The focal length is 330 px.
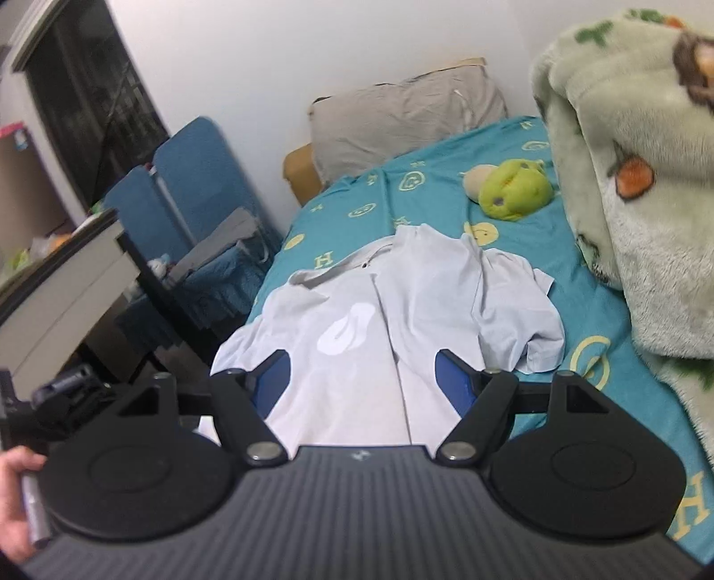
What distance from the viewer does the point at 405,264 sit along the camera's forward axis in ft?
1.558

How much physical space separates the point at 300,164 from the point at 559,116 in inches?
39.85

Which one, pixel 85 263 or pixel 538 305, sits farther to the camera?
pixel 85 263

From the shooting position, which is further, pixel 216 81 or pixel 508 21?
pixel 216 81

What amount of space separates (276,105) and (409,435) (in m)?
1.289

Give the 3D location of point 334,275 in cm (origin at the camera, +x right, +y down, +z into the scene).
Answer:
(-5.1, 0.1, 59.2)

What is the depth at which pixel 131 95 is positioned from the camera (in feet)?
3.826

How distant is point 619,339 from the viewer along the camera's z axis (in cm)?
26.2

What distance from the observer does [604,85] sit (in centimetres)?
18.8

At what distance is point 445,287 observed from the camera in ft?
1.331

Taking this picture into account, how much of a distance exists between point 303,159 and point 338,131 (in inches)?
7.68

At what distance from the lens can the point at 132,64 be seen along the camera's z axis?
104.5 centimetres

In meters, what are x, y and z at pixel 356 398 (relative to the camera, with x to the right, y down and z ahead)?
(-0.006, 0.121, 0.310)

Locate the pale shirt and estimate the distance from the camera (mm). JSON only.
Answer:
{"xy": [379, 312], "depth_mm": 411}

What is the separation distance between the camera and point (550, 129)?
347 millimetres

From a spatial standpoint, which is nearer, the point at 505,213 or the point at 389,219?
the point at 505,213

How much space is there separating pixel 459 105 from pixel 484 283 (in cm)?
78.8

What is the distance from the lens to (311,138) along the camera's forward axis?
3.707 feet
